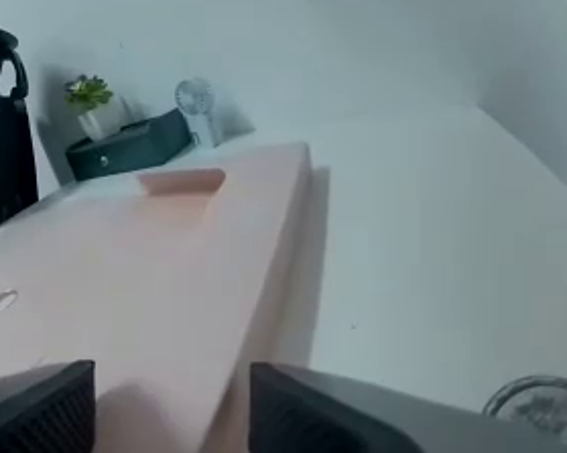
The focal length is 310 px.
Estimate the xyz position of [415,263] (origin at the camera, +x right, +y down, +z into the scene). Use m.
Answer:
(0.086, 0.023, 0.205)

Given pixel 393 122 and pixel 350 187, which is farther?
pixel 393 122

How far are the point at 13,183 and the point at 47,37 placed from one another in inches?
16.31

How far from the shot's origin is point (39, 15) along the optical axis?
0.502m

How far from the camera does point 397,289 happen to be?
0.617 feet

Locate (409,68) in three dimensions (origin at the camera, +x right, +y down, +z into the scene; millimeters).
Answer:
(210, -239, 463)

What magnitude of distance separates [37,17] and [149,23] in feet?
1.228

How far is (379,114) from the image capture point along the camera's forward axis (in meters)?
0.513

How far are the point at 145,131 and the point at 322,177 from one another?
0.335 m

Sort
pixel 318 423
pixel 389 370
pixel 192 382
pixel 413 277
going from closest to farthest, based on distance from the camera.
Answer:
1. pixel 318 423
2. pixel 192 382
3. pixel 389 370
4. pixel 413 277

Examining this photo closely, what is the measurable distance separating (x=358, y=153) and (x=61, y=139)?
816 millimetres

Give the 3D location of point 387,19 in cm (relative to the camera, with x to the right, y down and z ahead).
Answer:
(17.7, -30.6, 43.0)

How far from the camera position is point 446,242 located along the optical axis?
216 mm

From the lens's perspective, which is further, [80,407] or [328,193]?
[328,193]

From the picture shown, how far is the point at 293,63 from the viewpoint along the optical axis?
0.499 metres

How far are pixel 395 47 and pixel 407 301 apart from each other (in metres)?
0.429

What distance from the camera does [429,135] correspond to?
1.283 ft

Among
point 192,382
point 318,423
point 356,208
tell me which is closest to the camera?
point 318,423

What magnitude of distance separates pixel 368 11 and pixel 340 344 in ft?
1.581

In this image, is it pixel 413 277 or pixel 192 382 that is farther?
pixel 413 277

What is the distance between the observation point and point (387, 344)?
0.157 metres

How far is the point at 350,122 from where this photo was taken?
1.650ft

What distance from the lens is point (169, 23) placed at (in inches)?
19.28
